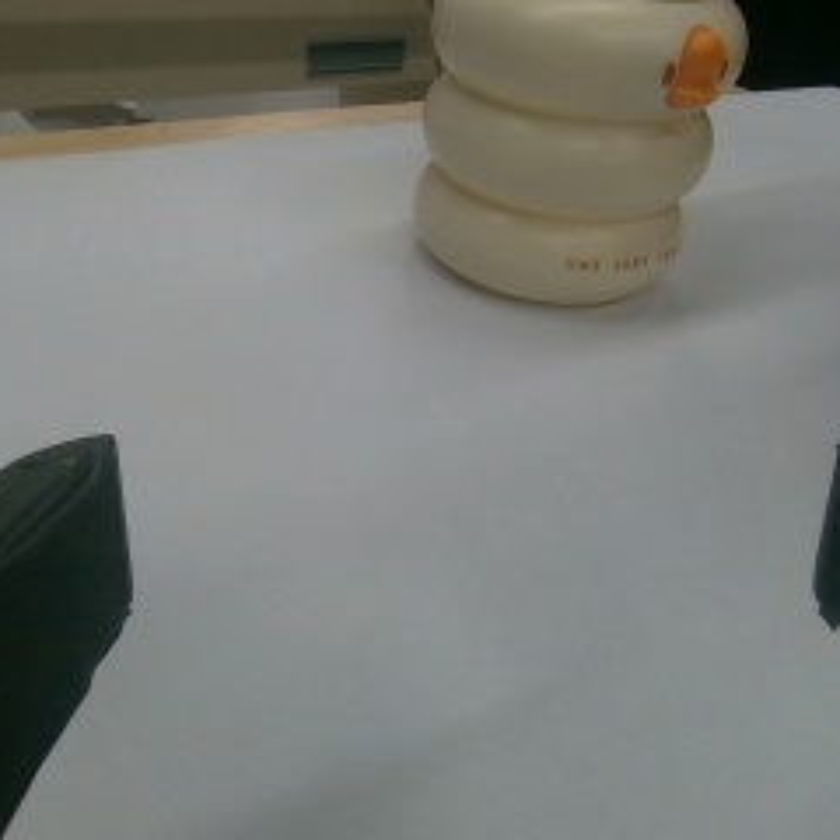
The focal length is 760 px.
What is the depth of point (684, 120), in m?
0.242
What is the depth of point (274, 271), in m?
0.281
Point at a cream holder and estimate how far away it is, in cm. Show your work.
Position in the image: (565, 159)
Endpoints: (432, 154), (708, 154)
Size in the image = 708 - 432 = 276 px
Actual size ≈ 9.2 cm
Distance from the camera = focal length * actual size / size in the image = 760 * 9.2 / 276 = 25.3 cm
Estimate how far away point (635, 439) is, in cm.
22.0
